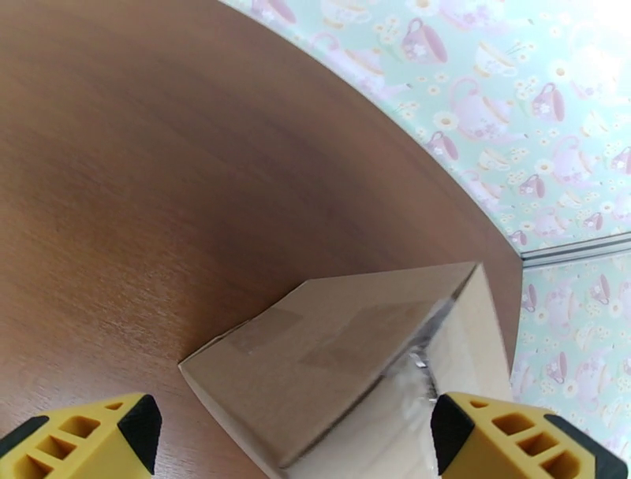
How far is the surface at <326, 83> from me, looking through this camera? 344 millimeters.
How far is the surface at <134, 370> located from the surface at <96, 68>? 247 millimeters.
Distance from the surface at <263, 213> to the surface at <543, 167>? 453 millimeters.
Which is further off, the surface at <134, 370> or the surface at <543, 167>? The surface at <543, 167>.
